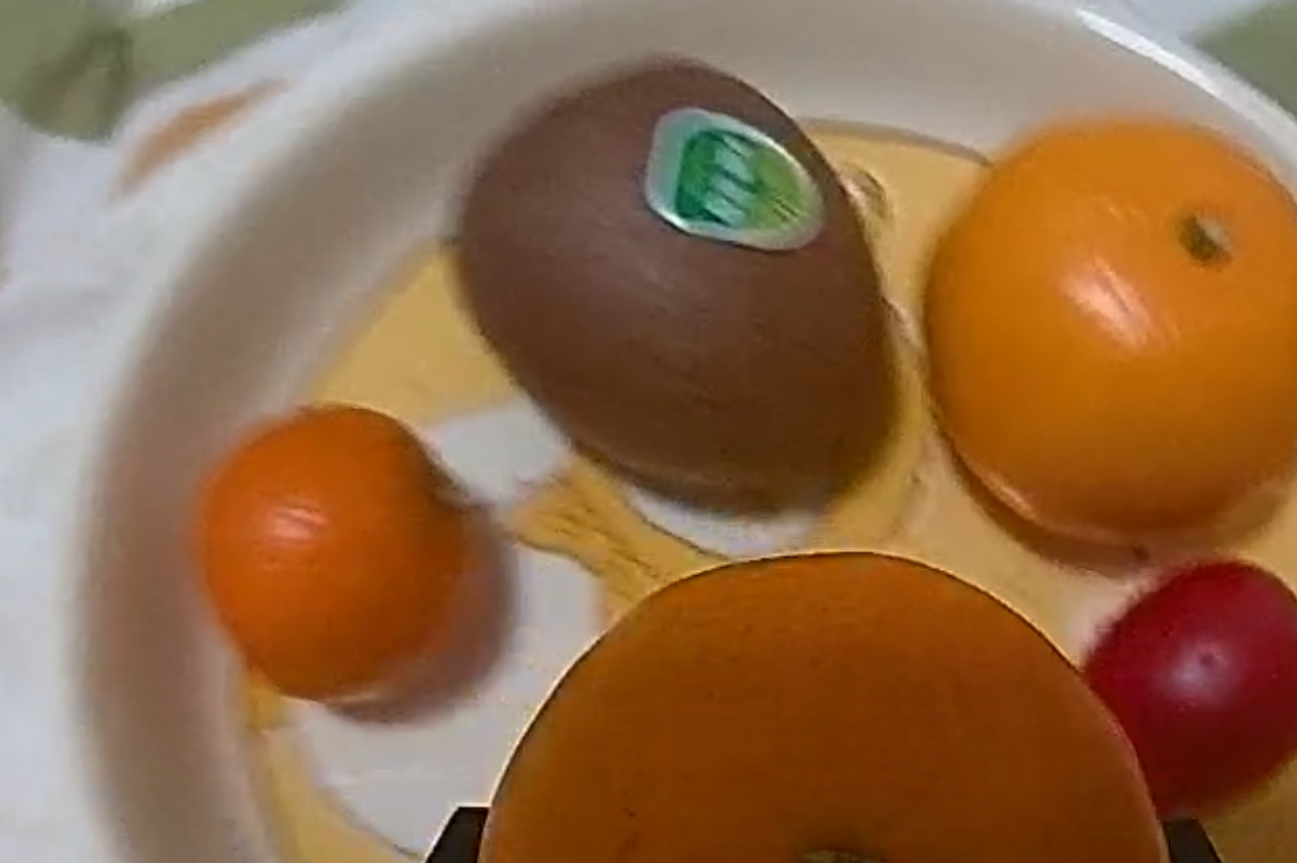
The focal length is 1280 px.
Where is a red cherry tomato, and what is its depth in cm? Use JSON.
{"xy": [1204, 671], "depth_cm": 15.2}
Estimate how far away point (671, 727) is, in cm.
9.0
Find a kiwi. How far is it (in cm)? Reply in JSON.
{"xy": [660, 258], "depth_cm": 15.2}
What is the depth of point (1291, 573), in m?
0.184
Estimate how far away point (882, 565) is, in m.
0.104
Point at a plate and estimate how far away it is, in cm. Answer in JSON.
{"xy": [339, 183], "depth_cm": 17.6}
